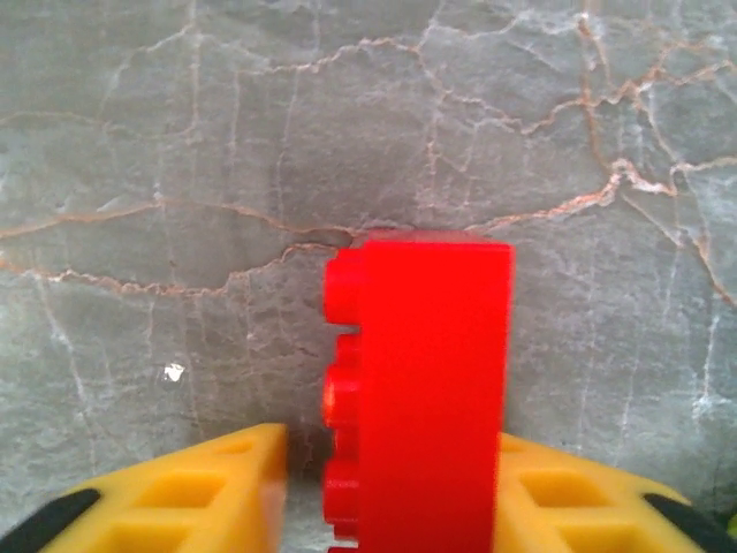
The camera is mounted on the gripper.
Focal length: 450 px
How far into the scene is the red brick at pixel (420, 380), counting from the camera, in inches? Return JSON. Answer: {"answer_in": 2.3}
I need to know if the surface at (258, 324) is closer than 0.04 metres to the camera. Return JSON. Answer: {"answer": false}
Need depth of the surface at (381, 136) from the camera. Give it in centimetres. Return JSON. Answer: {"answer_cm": 8.5}
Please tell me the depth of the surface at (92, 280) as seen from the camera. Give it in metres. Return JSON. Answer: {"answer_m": 0.086}
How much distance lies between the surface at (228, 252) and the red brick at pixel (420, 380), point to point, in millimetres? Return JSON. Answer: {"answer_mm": 47}
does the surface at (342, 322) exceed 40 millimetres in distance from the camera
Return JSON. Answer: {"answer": true}
